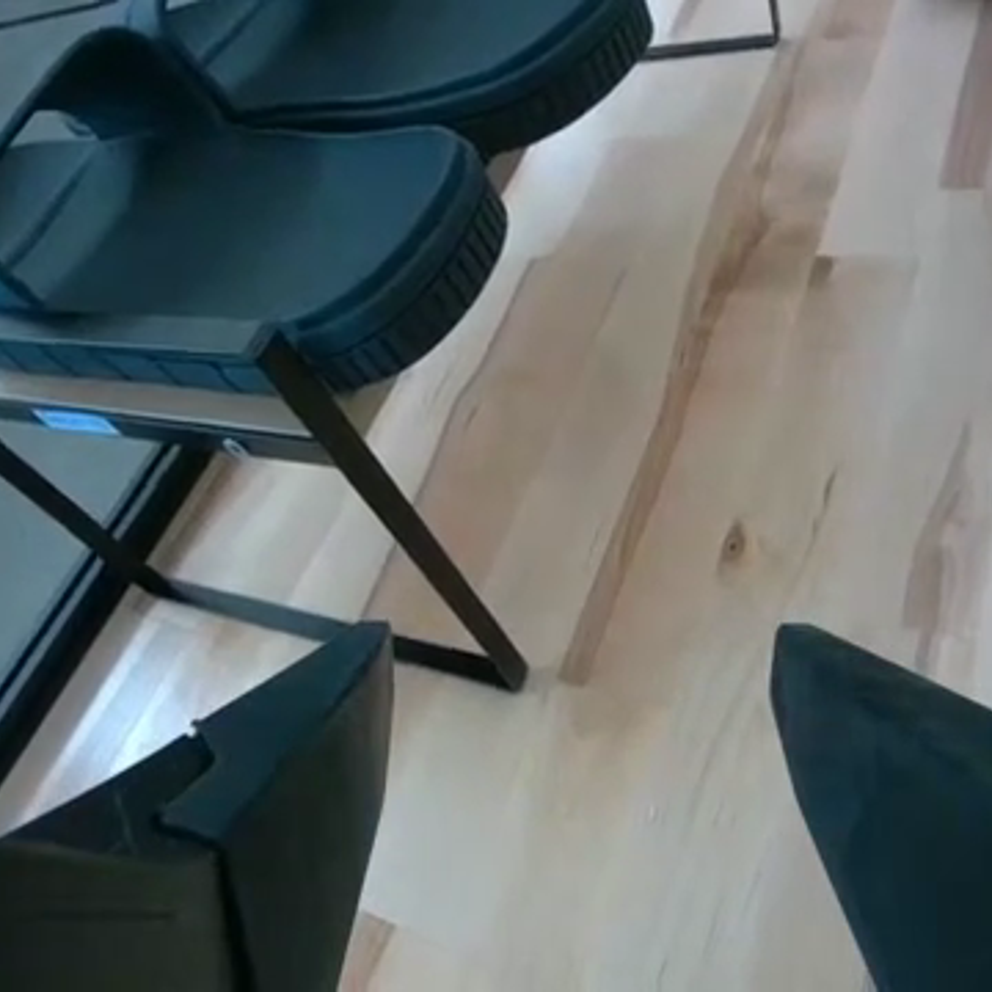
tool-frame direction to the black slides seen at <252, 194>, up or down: up
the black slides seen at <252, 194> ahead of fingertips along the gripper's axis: 0.16 metres
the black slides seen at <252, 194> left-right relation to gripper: left
